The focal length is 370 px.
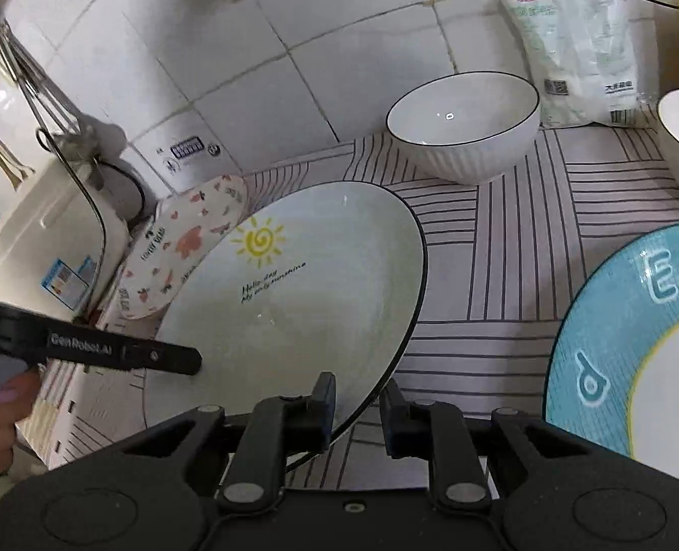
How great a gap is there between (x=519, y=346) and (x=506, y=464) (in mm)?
121

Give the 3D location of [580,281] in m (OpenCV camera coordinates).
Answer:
(0.130, 0.002, 0.176)

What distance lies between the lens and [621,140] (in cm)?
21.1

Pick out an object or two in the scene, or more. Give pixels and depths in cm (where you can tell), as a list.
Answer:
- blue fried-egg plate (662, 354): 13.0 cm
- carrot-and-rabbit plate (182, 253): 40.9 cm
- wire handle (101, 212)
- striped mat (500, 314): 19.2 cm

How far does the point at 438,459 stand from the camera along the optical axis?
6.6 cm

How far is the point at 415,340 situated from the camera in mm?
210

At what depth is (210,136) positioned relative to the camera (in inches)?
17.15

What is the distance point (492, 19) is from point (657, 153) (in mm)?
161

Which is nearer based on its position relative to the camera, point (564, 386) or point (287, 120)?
point (564, 386)

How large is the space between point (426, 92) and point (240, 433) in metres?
0.278

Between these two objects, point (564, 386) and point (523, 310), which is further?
point (523, 310)

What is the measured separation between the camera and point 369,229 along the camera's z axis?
0.207 metres

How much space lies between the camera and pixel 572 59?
0.623ft

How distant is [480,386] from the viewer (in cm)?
17.4

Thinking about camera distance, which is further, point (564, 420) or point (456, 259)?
point (456, 259)

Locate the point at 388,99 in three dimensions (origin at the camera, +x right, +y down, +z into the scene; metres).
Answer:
(0.045, -0.168, 0.331)

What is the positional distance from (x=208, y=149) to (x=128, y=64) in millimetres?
162

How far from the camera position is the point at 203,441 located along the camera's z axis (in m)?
0.073
